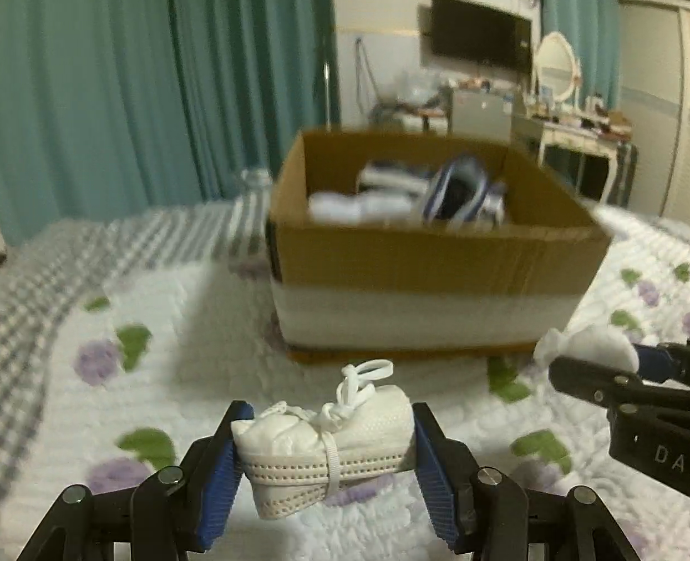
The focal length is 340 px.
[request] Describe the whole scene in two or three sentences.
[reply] A gripper holds a folded white face mask tied up with its ear loop, above a bed with a floral quilt. Behind it is an open cardboard box with several items inside, and another gripper holding something white reaches in from the right. Teal curtains, a wall-mounted screen and a white dressing table with a mirror are in the background.
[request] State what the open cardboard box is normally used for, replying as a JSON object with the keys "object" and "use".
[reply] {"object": "cardboard box", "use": "storing or carrying items"}
[request] What distance separates the cardboard box at (434,272) from the camera? Reply in plain English.
[reply] That's 17 centimeters.
[request] Point (483,295) is how far from the camera? Reply in plain English.
[reply] The depth is 18 centimeters.
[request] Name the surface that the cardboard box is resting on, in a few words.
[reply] A bed with a floral quilt
[request] For the folded white face mask at (324,453) and point (162,165), which is farther from the camera? Reply in plain English.
[reply] The more distant is point (162,165).
